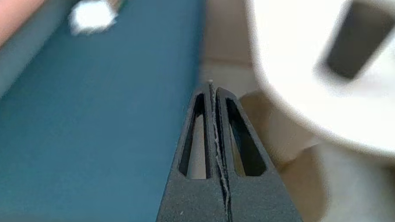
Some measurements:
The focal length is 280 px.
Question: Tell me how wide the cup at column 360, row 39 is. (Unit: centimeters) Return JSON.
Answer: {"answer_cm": 6.2}

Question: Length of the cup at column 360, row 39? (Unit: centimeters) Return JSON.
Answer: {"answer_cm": 11.6}

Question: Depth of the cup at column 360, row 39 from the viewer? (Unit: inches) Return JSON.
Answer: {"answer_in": 16.2}

